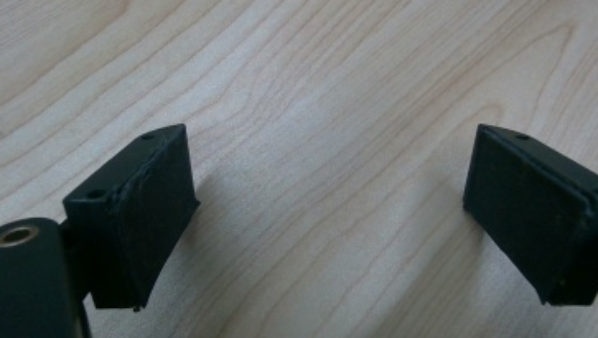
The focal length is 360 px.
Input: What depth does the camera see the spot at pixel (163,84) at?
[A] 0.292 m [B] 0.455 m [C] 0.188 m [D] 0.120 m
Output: D
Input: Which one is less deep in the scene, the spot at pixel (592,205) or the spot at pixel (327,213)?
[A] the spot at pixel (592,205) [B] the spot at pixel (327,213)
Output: A
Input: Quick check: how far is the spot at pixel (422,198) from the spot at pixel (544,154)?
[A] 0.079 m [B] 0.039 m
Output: B
